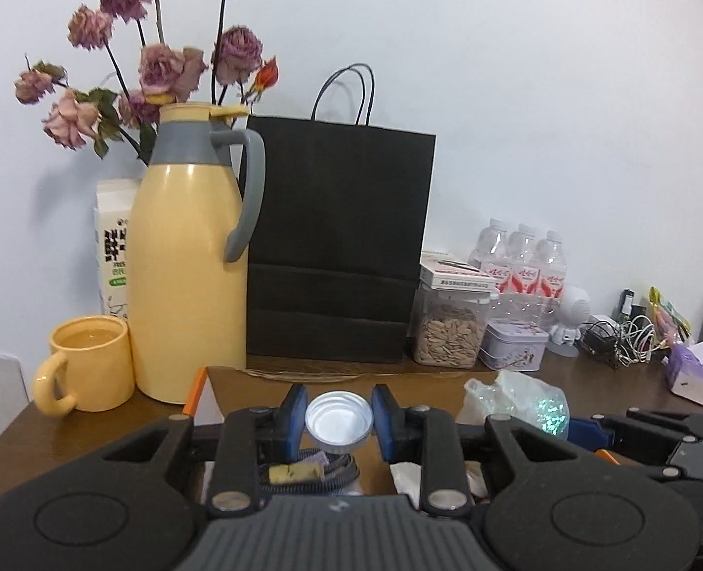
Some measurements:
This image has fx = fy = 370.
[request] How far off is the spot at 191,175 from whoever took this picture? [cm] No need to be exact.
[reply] The spot at 191,175 sits about 32 centimetres away.
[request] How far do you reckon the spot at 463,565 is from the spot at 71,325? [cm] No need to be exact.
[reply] Roughly 45 centimetres in a straight line.
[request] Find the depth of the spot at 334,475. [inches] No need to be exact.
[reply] Close to 9 inches.
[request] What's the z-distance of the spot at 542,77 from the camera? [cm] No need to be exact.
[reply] Somewhere near 55 centimetres.
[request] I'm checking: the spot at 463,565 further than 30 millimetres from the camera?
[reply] yes
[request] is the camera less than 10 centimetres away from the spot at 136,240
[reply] no
